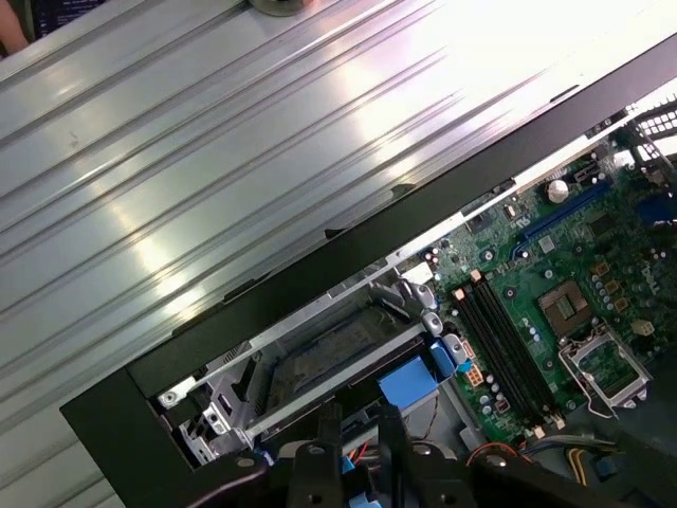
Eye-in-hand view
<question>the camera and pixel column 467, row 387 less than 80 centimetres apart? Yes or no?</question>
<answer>yes</answer>
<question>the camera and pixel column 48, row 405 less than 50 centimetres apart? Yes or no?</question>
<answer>yes</answer>
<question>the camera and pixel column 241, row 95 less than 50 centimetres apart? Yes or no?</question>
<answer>yes</answer>
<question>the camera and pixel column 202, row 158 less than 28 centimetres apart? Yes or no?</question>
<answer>no</answer>
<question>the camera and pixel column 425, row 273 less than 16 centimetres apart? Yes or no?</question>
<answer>no</answer>
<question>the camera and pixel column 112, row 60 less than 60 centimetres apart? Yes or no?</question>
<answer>yes</answer>
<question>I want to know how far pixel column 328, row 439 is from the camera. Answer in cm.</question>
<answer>around 12.0 centimetres</answer>
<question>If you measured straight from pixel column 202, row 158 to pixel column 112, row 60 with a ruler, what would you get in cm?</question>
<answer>around 10.9 centimetres</answer>
